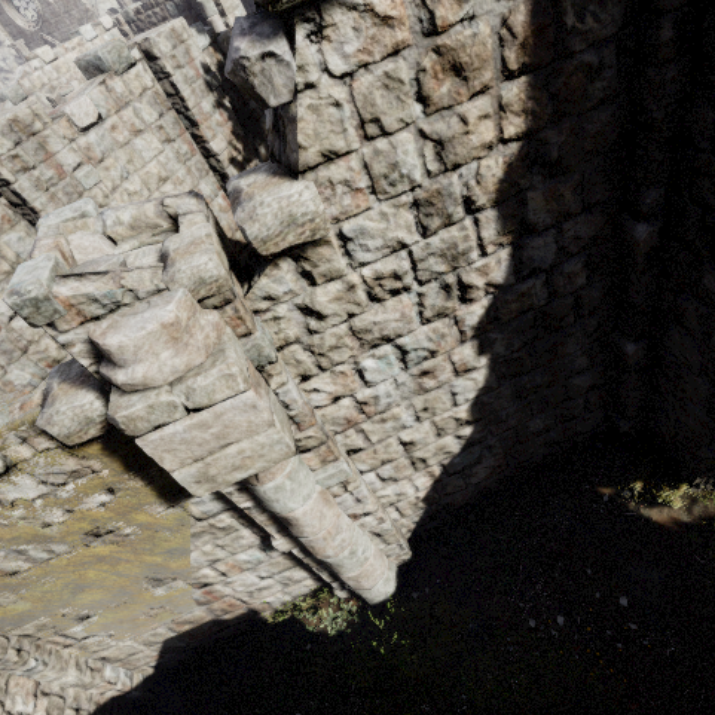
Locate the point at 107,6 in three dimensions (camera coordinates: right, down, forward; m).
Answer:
(-20.30, -28.59, 40.99)

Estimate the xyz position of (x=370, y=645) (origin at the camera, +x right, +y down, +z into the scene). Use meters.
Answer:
(0.21, 4.30, 6.92)

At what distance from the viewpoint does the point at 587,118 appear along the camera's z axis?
157 inches

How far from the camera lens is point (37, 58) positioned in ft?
56.9

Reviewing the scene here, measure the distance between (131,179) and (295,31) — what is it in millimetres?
7602

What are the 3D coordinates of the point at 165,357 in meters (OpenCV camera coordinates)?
(-1.37, 0.01, 3.49)

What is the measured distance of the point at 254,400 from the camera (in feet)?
12.5

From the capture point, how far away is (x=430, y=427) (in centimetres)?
592

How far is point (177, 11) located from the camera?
19.1m

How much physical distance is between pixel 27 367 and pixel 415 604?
703 centimetres

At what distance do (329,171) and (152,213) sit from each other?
5.59 feet

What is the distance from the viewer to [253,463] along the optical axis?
4.22 meters

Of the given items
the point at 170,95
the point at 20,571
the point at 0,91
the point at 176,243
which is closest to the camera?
the point at 176,243

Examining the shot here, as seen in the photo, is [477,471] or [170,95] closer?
[477,471]

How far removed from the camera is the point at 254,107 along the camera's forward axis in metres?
12.9

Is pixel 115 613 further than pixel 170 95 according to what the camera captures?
No

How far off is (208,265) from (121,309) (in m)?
0.73

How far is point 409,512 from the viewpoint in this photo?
701 centimetres

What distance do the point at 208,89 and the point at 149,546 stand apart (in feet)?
31.3

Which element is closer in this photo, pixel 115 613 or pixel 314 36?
pixel 314 36

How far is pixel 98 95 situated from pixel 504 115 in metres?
8.19

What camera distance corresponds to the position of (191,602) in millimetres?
6944

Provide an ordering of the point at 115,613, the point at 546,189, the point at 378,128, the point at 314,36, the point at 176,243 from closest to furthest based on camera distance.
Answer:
the point at 314,36 → the point at 378,128 → the point at 176,243 → the point at 546,189 → the point at 115,613
